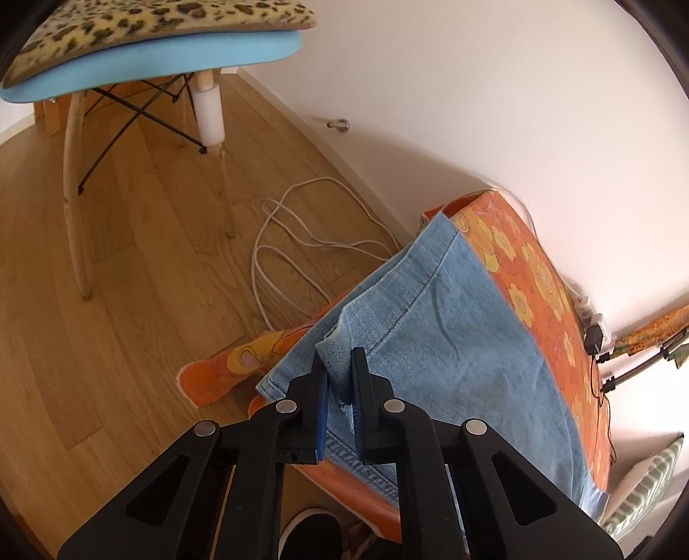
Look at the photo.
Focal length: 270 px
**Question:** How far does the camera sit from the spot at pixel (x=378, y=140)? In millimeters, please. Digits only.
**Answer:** 696

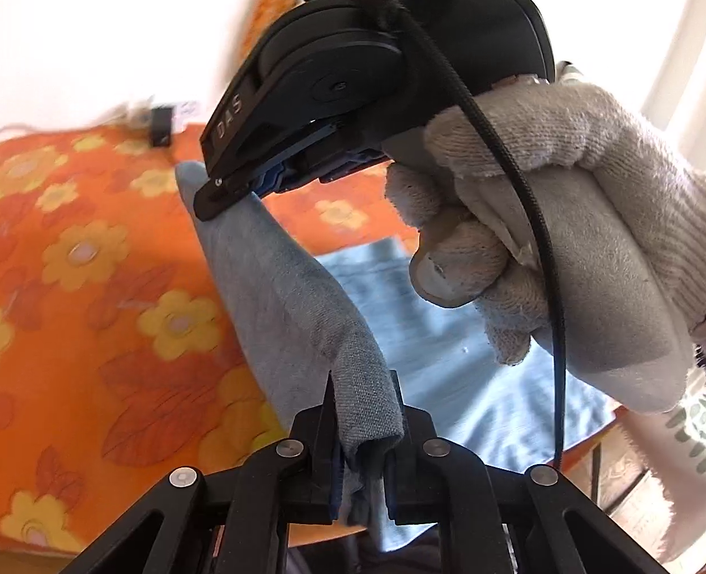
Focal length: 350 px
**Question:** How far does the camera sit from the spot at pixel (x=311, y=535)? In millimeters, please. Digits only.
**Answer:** 173

